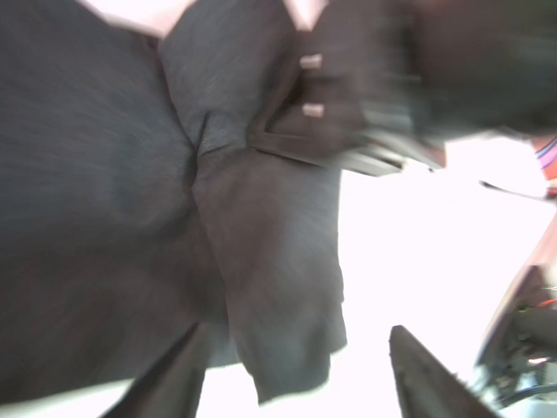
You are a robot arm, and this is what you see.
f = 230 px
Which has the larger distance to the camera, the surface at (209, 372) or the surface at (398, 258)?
surface at (398, 258)

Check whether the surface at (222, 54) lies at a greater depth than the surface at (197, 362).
yep

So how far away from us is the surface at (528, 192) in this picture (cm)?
35.6

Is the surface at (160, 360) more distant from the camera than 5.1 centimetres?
yep

